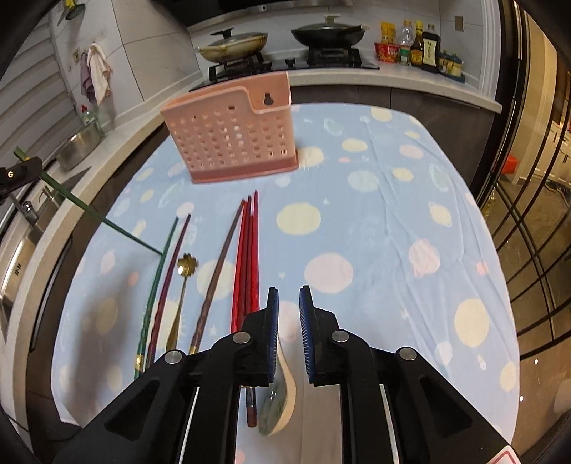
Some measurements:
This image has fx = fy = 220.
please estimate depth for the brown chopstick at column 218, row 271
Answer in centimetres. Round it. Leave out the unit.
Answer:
24
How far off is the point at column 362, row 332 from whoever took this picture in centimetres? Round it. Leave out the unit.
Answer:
18
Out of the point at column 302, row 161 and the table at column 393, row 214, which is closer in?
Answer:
table at column 393, row 214
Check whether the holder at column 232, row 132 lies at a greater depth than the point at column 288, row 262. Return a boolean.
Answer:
true
